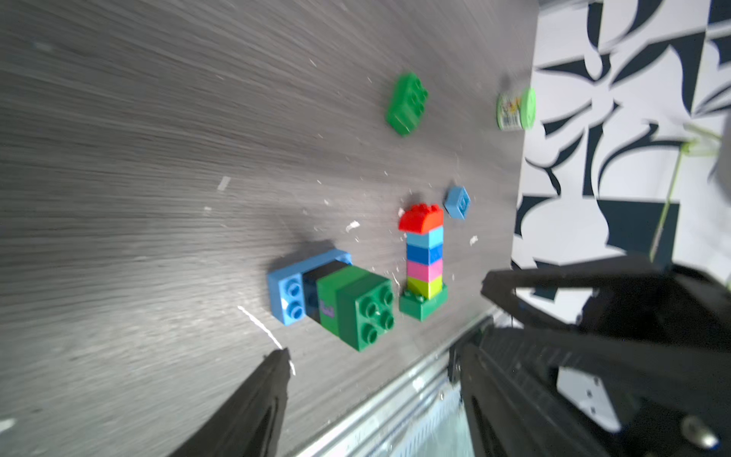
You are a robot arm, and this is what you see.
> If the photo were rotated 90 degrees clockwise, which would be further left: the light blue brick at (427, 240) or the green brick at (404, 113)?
the light blue brick
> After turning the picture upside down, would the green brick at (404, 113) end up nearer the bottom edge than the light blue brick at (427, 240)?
yes
